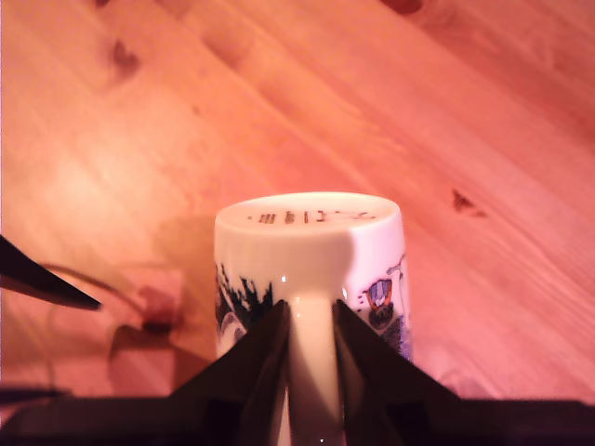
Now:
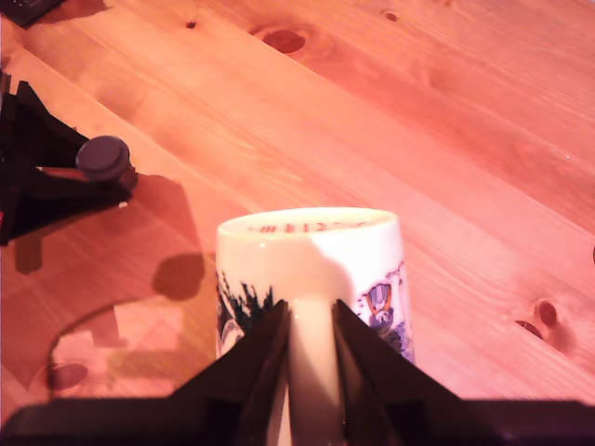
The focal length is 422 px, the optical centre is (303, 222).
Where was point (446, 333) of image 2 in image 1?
[548, 330]
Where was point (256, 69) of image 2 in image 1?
[368, 28]
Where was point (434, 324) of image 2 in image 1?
[536, 320]
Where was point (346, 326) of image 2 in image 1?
on the gripper
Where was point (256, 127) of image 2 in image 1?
[364, 91]
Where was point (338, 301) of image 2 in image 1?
moved
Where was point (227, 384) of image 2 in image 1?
on the gripper
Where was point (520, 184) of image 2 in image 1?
out of view
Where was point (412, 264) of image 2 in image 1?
[518, 255]
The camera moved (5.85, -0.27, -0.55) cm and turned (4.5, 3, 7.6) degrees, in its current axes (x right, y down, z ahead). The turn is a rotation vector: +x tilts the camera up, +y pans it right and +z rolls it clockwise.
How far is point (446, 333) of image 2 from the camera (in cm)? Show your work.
In image 1: (548, 330)
Lens distortion: small
Without the rotation = (548, 330) rotated by (-4.5, -3, -7.6) degrees = (538, 330)
Parallax in x = 538 - 446 = 92 px
Pixels from centre = 538 - 303 = 235 px
Depth = (focal length * move right - pixels from centre * move ahead) / parallax = (422 * 5.85 - 235 * (-0.55)) / 92 = (2468.7 - (-129.25)) / 92 = 2597.95 / 92 = 28.2 cm
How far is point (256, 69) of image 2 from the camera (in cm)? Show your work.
In image 1: (368, 28)
Lens distortion: small
Without the rotation = (368, 28) rotated by (-4.5, -3, -7.6) degrees = (321, 62)
Parallax in x = 321 - 256 = 65 px
Pixels from centre = 321 - 303 = 18 px
Depth = (focal length * move right - pixels from centre * move ahead) / parallax = (422 * 5.85 - 18 * (-0.55)) / 65 = (2468.7 - (-9.9)) / 65 = 2478.6 / 65 = 38.1 cm
